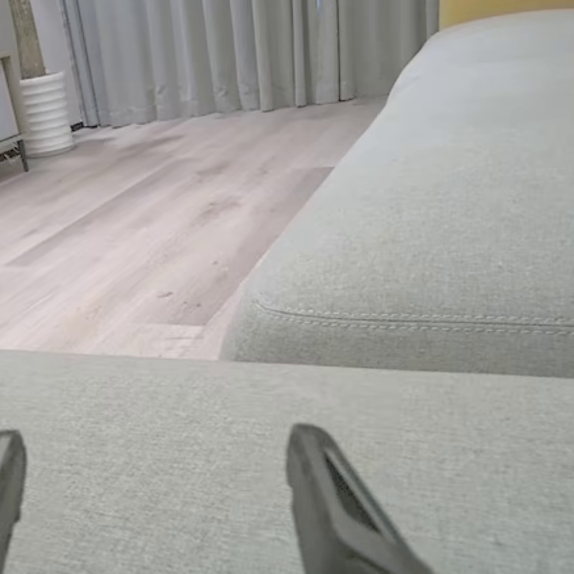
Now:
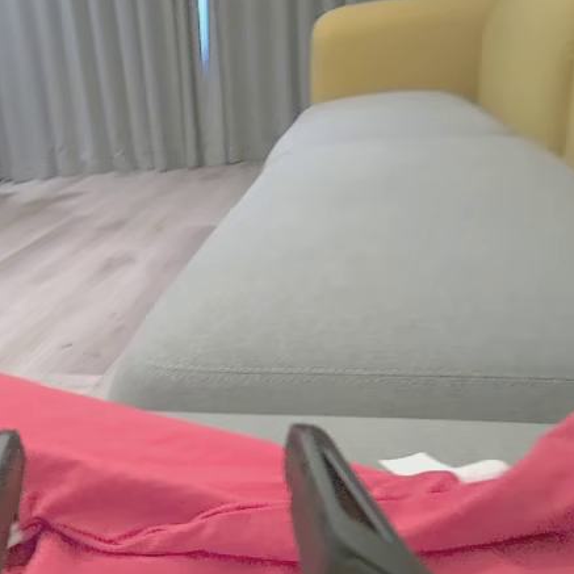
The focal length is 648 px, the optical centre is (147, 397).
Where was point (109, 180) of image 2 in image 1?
[211, 122]
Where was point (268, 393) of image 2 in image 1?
[427, 345]
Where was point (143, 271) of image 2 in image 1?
[248, 216]
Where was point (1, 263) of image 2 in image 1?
[99, 209]
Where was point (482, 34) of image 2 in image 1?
out of view
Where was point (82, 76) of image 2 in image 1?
[184, 11]
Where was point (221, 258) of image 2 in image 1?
[357, 187]
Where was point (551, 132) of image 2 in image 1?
out of view
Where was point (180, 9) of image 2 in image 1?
out of view
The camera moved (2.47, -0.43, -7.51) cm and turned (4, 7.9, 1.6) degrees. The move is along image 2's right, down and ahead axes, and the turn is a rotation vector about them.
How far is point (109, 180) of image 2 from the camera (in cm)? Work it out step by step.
In image 1: (211, 122)
Lens distortion: small
Corrected for the turn = (211, 122) rotated by (-4, -7.9, -1.6) degrees = (114, 174)
Parallax in y = 174 - 180 = -6 px, too small to triangulate
Estimated depth ≈ 337.7 cm
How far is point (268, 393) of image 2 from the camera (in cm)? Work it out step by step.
In image 1: (427, 345)
Lens distortion: small
Corrected for the turn = (427, 345) rotated by (-4, -7.9, -1.6) degrees = (325, 386)
Parallax in x = 325 - 268 = 57 px
Pixels from centre = 325 - 147 = 178 px
Depth = (focal length · move right - pixels from centre · move ahead) / parallax = (648 · 2.47 - 178 · (-7.51)) / 57 = (1600.56 - (-1336.78)) / 57 = 2937.34 / 57 = 51.5 cm
